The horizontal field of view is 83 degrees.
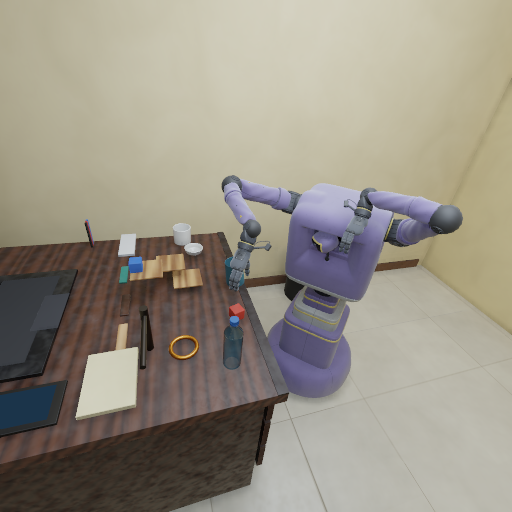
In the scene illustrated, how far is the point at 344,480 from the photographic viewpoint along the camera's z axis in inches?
56.23

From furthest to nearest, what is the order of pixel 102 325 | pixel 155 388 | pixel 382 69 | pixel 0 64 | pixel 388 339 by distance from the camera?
pixel 388 339 → pixel 382 69 → pixel 0 64 → pixel 102 325 → pixel 155 388

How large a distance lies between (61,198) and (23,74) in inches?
25.56

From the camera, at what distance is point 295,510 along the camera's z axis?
1315mm

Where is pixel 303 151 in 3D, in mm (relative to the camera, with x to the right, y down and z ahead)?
(340, -748, 2066)

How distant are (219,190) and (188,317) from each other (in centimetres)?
110.4

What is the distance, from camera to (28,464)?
77.1 cm

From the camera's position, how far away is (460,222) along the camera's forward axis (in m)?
0.887

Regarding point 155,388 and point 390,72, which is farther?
point 390,72

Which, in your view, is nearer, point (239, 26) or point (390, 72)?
point (239, 26)

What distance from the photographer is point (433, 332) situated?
2.335 metres

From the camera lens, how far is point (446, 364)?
2077mm

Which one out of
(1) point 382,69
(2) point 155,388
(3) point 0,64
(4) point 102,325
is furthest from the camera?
(1) point 382,69

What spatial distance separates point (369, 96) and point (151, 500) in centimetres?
254.0

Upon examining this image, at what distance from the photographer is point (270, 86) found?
1.772 m

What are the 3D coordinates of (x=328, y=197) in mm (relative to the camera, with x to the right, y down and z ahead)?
(333, -268, 1323)

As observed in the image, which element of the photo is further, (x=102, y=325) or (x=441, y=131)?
(x=441, y=131)

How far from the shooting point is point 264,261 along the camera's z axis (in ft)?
8.268

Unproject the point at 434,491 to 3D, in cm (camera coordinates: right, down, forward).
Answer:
(88.0, 116.1, 142.2)

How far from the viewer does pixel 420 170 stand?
2466mm

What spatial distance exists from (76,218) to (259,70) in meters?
1.469

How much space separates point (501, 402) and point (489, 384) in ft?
0.416

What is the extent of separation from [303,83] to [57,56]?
1.342 m
